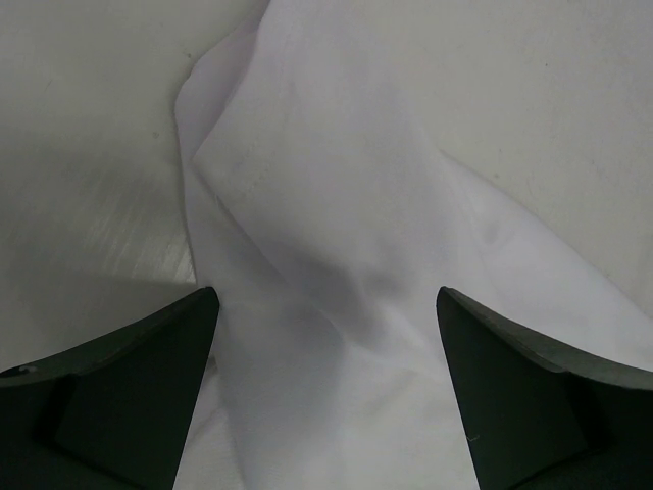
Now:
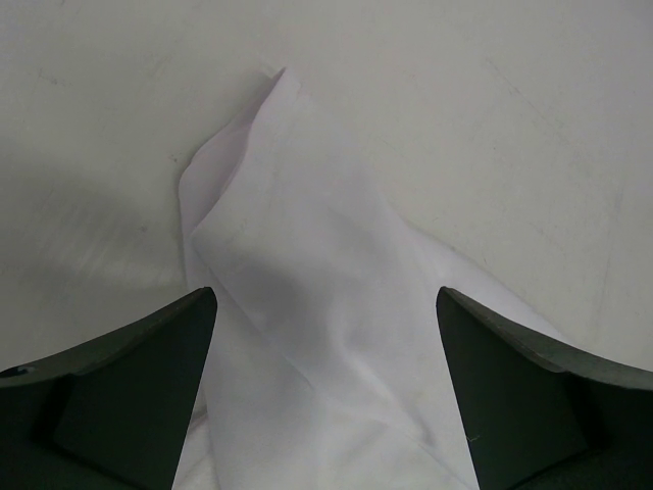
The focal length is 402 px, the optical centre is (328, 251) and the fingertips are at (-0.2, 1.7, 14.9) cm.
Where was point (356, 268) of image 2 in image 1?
[385, 202]
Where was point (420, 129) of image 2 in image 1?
[463, 35]
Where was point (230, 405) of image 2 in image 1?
[244, 351]
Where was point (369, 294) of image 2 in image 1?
[399, 232]
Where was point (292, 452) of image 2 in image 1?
[315, 401]
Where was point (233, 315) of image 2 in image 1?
[245, 256]
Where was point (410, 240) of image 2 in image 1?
[446, 171]
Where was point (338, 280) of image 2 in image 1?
[360, 221]
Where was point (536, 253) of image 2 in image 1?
[584, 188]
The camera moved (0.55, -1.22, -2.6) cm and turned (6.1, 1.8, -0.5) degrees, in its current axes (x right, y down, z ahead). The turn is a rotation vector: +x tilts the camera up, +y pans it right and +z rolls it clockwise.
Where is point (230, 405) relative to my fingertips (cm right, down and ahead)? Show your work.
In image 1: (244, 351)
Lens distortion: small
Corrected for the turn = (244, 351) rotated by (-6.1, -1.8, 0.5) degrees = (227, 398)
Shift in y = 398 − 405 = -7 px, too small to triangulate
Depth by eye ≈ 17.4 cm
Right of the camera = (x − centre x) × depth ÷ focal length = (230 − 328) × 17.4 ÷ 402 = -4.2 cm
Down from the camera = (y − centre y) × depth ÷ focal length = (405 − 251) × 17.4 ÷ 402 = 6.7 cm
Offset = (right, down, depth) − fingertips = (-4.2, 6.7, 17.4) − (-0.2, 1.7, 14.9) = (-4.0, 5.0, 2.5) cm
Between the fingers? no
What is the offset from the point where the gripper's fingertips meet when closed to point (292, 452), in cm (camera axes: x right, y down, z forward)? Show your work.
In image 1: (315, 401)
Lens distortion: small
Corrected for the turn = (315, 401) rotated by (-6.1, -1.8, 0.5) degrees = (300, 452)
Shift in x = 300 − 292 = 8 px, too small to triangulate
Depth by eye ≈ 18.6 cm
Right of the camera = (x − centre x) × depth ÷ focal length = (292 − 328) × 18.6 ÷ 402 = -1.7 cm
Down from the camera = (y − centre y) × depth ÷ focal length = (452 − 251) × 18.6 ÷ 402 = 9.3 cm
Offset = (right, down, depth) − fingertips = (-1.7, 9.3, 18.6) − (-0.2, 1.7, 14.9) = (-1.5, 7.6, 3.7) cm
Between the fingers? no
